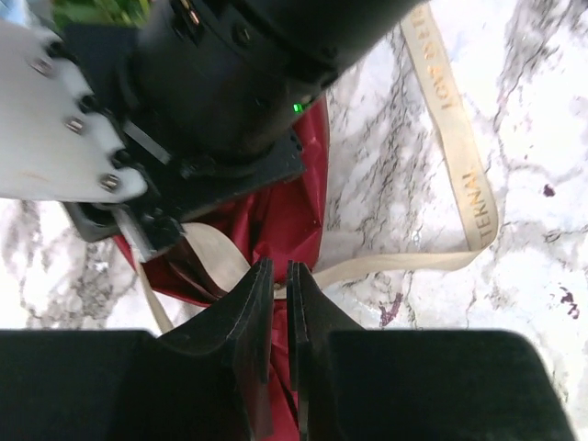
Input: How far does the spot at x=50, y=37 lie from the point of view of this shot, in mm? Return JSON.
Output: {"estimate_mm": 107}
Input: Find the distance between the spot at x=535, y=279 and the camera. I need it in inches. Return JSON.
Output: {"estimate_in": 10.3}
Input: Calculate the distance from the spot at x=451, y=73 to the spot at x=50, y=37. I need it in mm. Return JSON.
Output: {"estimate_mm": 249}
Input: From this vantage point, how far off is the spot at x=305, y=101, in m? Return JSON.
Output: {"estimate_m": 0.108}
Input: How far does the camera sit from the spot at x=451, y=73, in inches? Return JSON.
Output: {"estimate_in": 10.3}
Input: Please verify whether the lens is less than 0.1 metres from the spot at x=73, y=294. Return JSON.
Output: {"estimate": false}
